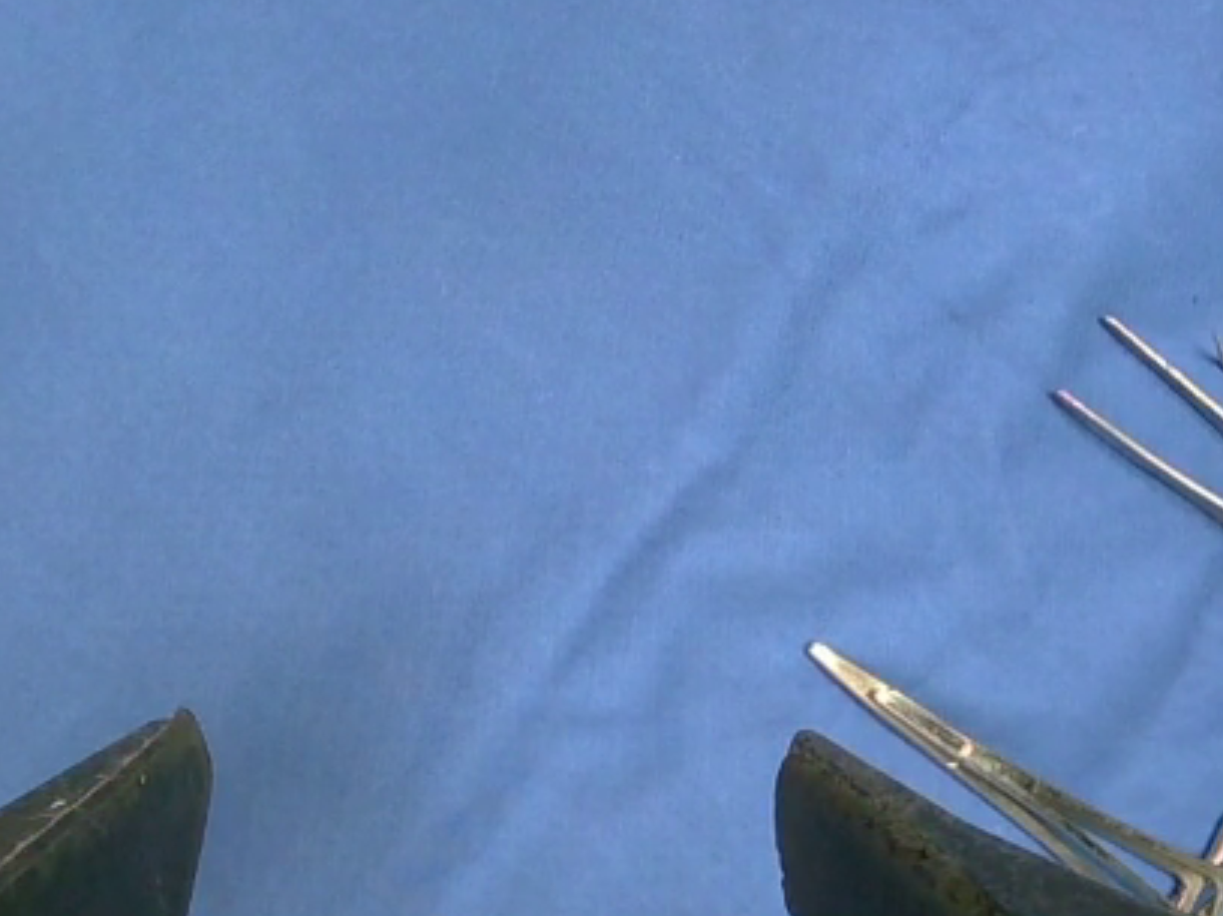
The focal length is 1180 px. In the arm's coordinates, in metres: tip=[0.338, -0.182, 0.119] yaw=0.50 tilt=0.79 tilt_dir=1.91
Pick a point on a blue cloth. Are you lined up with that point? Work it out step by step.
Blue cloth: at (389, 328)
Going straight down, the gripper lands at: (418, 656)
Offset right in the image ≈ -0.005 m
Offset up in the image ≈ 0.068 m
Image right, in the arm's axes = (cos(yaw), sin(yaw)) = (cos(0.50), sin(0.50)) = (0.878, 0.479)
Image up, in the arm's axes = (-sin(yaw), cos(yaw)) = (-0.479, 0.878)
Move = offset right × image right + offset up × image up = -0.005 × (0.878, 0.479) + 0.068 × (-0.479, 0.878) = (-0.037, 0.057) m
Goal = tip + move = (0.338, -0.182) + (-0.037, 0.057) = (0.301, -0.125) m
Length of the move = √((-0.037)² + 0.057²) = 0.068 m
Lined up (within 0.02 m)? 0.068 ≥ 0.02, so no
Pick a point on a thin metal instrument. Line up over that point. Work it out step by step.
Thin metal instrument: at (1077, 833)
Going straight down, the gripper lands at: (418, 656)
Offset right in the image ≈ 0.150 m
Offset up in the image ≈ -0.043 m
Image right, in the arm's axes = (cos(yaw), sin(yaw)) = (cos(0.50), sin(0.50)) = (0.878, 0.479)
Image up, in the arm's axes = (-sin(yaw), cos(yaw)) = (-0.479, 0.878)
Move = offset right × image right + offset up × image up = 0.150 × (0.878, 0.479) + (-0.043) × (-0.479, 0.878) = (0.152, 0.034) m
Goal = tip + move = (0.338, -0.182) + (0.152, 0.034) = (0.490, -0.148) m
Length of the move = √(0.152² + 0.034²) = 0.156 m
Lined up to begin with (within 0.02 m)? 0.156 ≥ 0.02, so no
